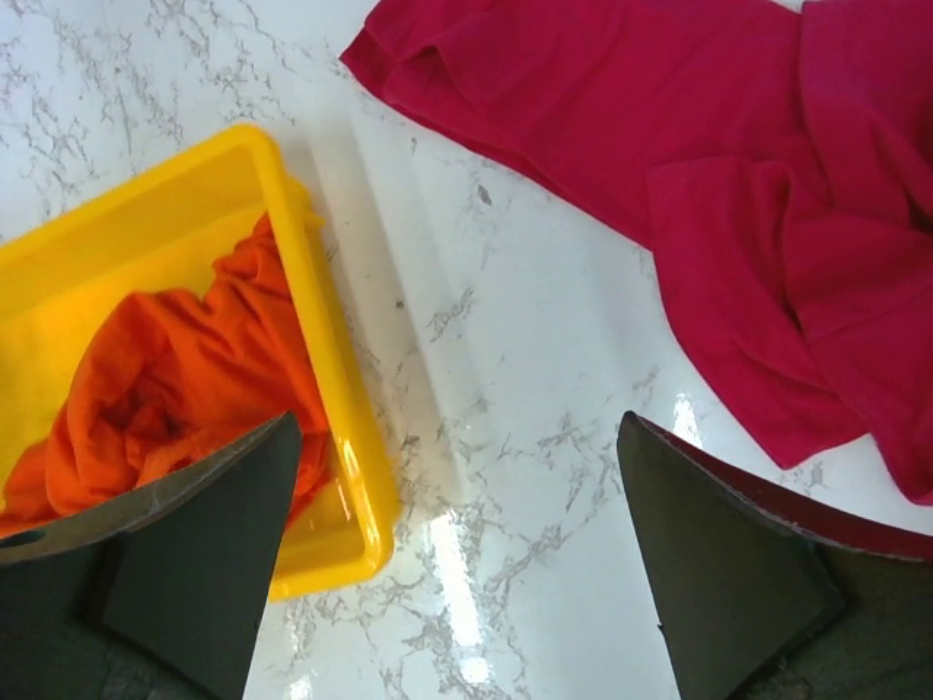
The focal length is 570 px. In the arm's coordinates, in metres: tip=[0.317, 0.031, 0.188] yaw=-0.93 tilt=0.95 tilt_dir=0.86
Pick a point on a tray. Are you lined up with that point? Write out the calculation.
Tray: pixel (328, 366)
Where the gripper would land if it went straight down: (550, 403)
Error right in the picture ≈ -0.102 m
Error up in the picture ≈ 0.020 m
Picture right, in the arm's axes = (cos(yaw), sin(yaw)) = (cos(-0.93), sin(-0.93)) = (0.598, -0.802)
Picture up, in the arm's axes = (-sin(yaw), cos(yaw)) = (0.802, 0.598)
Move = error right × picture right + error up × picture up = -0.102 × (0.598, -0.802) + 0.020 × (0.802, 0.598) = (-0.045, 0.094) m
New position = tip + move = (0.317, 0.031) + (-0.045, 0.094) = (0.272, 0.125) m
Length of the move = √((-0.045)² + 0.094²) = 0.104 m
Lined up (within 0.02 m)? 0.104 ≥ 0.02, so no
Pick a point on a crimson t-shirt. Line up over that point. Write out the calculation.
Crimson t-shirt: pixel (656, 131)
Where the gripper would land if it went straight down: (550, 403)
Error right in the picture ≈ 0.058 m
Error up in the picture ≈ 0.141 m
Picture right, in the arm's axes = (cos(yaw), sin(yaw)) = (cos(-0.93), sin(-0.93)) = (0.598, -0.802)
Picture up, in the arm's axes = (-sin(yaw), cos(yaw)) = (0.802, 0.598)
Move = error right × picture right + error up × picture up = 0.058 × (0.598, -0.802) + 0.141 × (0.802, 0.598) = (0.148, 0.038) m
New position = tip + move = (0.317, 0.031) + (0.148, 0.038) = (0.465, 0.069) m
Length of the move = √(0.148² + 0.038²) = 0.153 m
Lined up before the move (within 0.02 m)? 0.153 ≥ 0.02, so no
